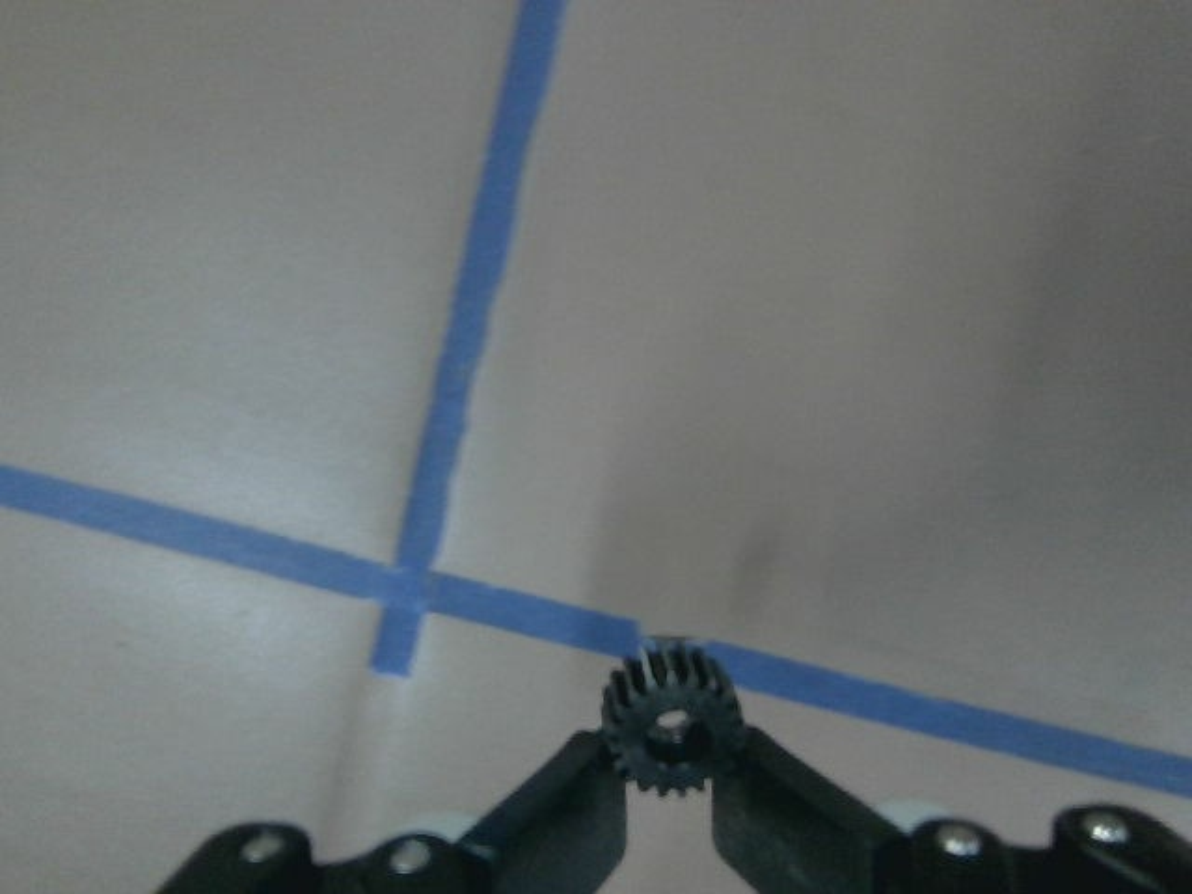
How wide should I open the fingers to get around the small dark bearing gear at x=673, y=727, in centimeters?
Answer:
2.2cm
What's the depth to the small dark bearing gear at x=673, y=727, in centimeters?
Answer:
13.4cm
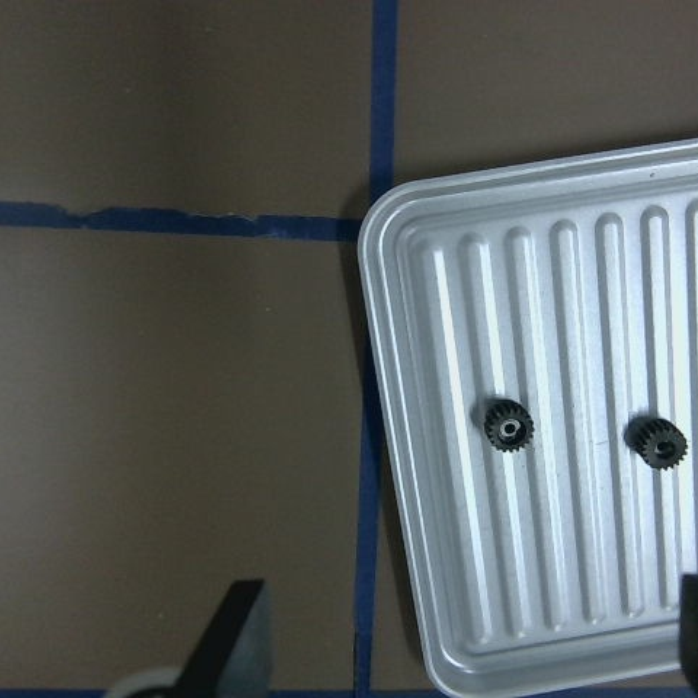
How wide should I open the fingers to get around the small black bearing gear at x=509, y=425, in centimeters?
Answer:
2.1cm
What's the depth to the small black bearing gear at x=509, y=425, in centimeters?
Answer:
31.0cm
